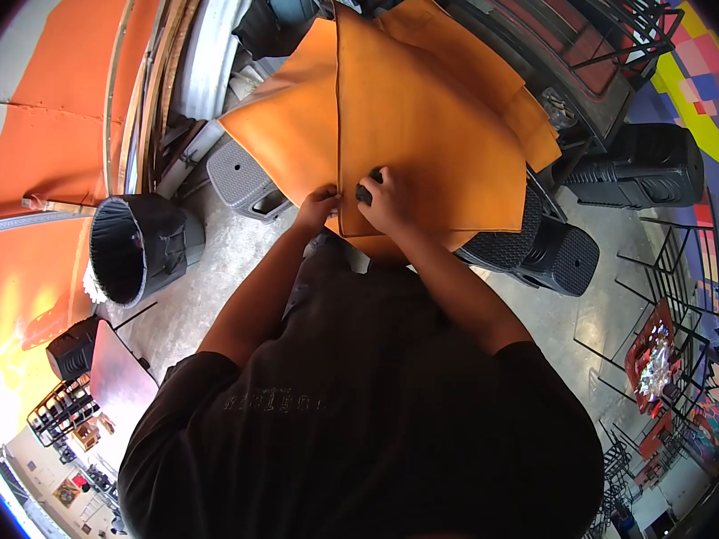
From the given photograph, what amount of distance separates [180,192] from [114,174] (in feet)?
1.641

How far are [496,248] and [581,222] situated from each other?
1.294 m

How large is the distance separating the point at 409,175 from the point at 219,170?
0.807 meters

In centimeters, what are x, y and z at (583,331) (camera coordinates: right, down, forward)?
(170.1, 47.8, 155.4)

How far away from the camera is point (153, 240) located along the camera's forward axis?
0.988m

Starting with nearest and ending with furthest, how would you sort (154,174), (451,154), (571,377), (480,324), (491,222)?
(480,324)
(451,154)
(491,222)
(154,174)
(571,377)

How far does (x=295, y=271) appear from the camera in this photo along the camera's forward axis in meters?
0.525

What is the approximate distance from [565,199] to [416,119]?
144.9 centimetres

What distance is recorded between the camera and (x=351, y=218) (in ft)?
2.011

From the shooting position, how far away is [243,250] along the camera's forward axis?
1.573 m

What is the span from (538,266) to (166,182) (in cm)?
203.0

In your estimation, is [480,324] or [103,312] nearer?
[480,324]

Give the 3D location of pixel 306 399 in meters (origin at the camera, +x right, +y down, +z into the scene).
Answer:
(-0.043, 0.105, 0.203)

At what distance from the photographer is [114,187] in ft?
3.838

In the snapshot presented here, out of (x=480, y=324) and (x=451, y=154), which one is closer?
(x=480, y=324)

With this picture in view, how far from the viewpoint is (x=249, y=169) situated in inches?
39.28

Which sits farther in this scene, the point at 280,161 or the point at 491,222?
the point at 491,222

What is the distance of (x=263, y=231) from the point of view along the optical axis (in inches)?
60.99

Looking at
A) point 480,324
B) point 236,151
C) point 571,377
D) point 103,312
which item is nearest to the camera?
point 480,324

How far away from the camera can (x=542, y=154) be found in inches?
37.88

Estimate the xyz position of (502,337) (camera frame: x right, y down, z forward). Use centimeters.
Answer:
(21.1, 10.1, 36.3)

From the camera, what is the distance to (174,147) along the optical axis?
4.384 feet

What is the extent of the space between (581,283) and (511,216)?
65.3cm
